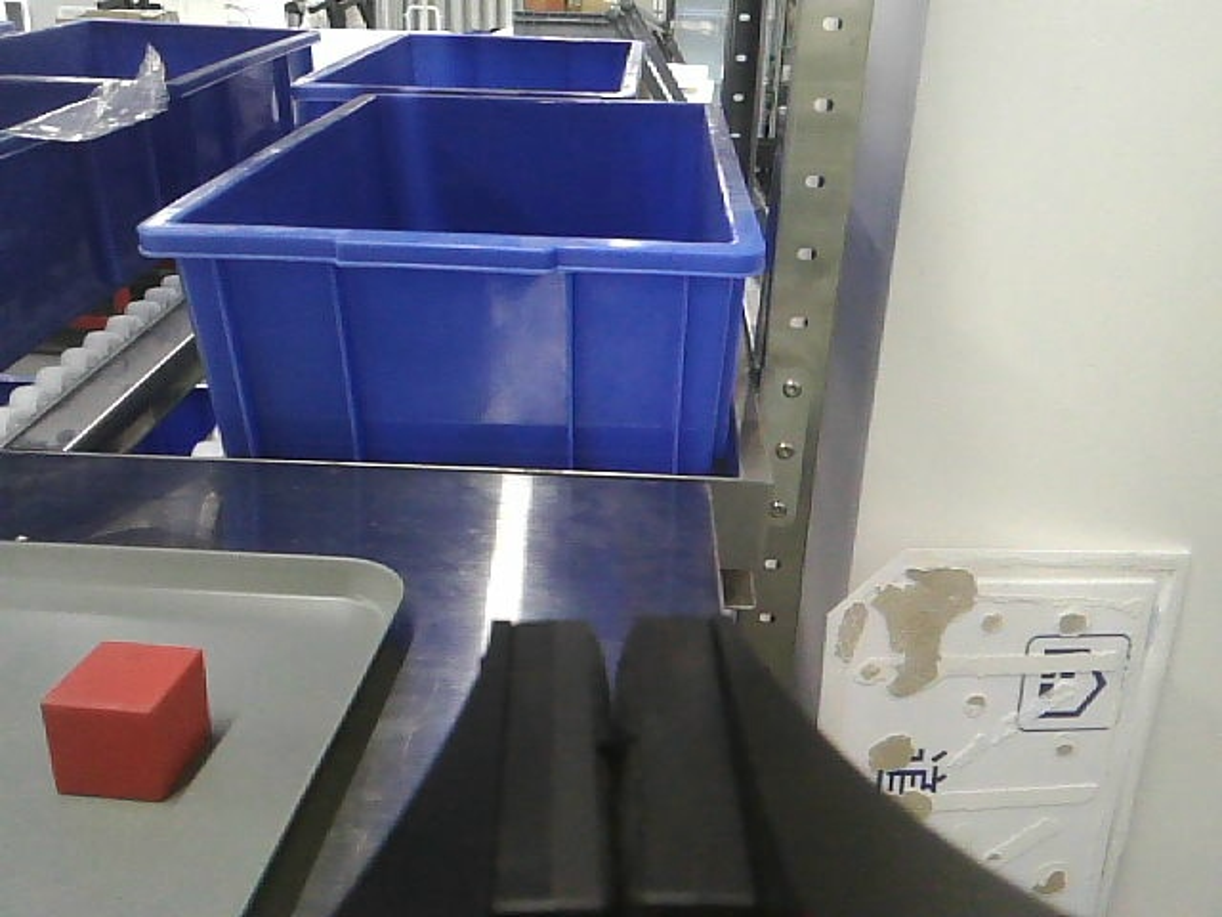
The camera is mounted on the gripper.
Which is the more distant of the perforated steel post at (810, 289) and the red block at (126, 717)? The perforated steel post.
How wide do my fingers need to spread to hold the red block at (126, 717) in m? About 0.052 m.
